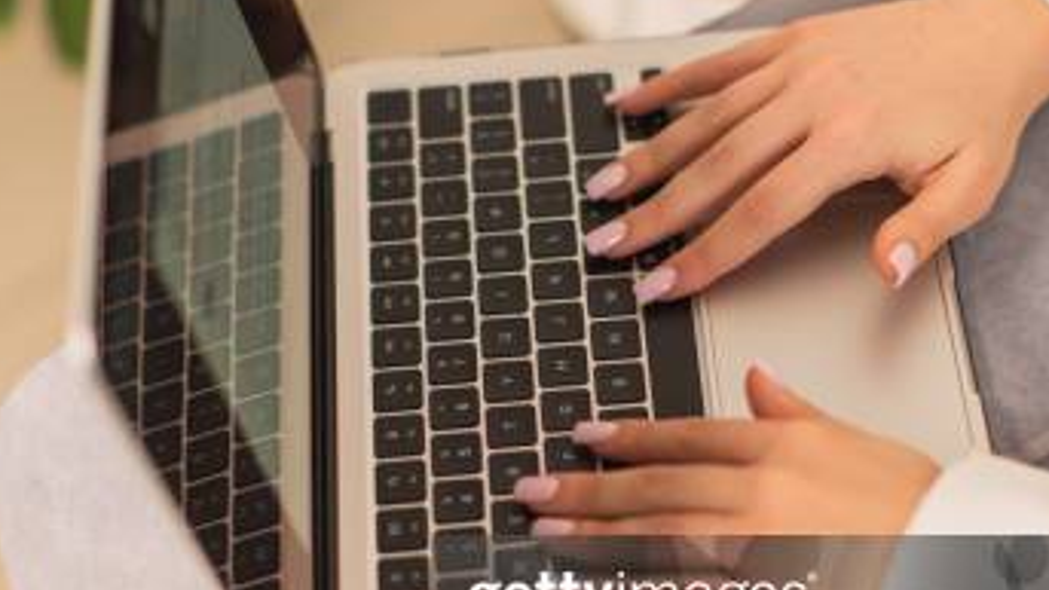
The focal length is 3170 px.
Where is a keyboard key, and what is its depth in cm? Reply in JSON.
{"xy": [674, 362], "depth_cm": 110.8}
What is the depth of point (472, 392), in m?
1.113
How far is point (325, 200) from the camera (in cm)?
115.9
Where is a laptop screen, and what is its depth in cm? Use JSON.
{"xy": [206, 184], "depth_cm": 100.2}
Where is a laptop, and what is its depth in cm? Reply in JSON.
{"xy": [392, 261], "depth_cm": 114.7}
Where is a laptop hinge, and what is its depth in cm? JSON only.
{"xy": [325, 401], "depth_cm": 111.0}
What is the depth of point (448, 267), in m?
1.144
